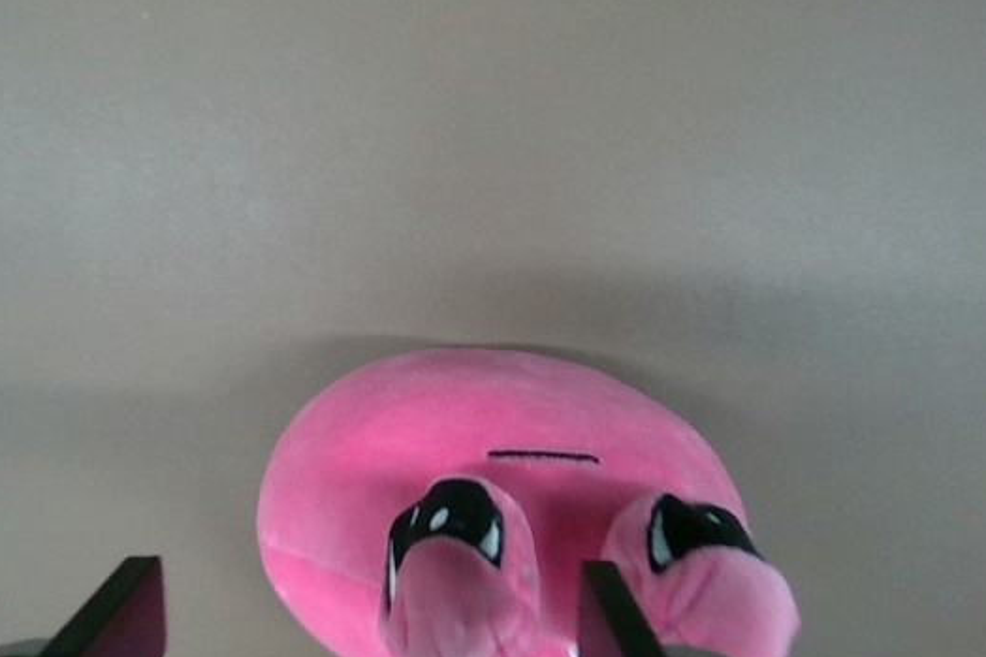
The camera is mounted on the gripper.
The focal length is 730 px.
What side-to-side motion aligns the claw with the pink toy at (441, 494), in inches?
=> 0.7 in right or so.
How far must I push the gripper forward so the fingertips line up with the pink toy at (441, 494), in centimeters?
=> Still 2.8 cm.
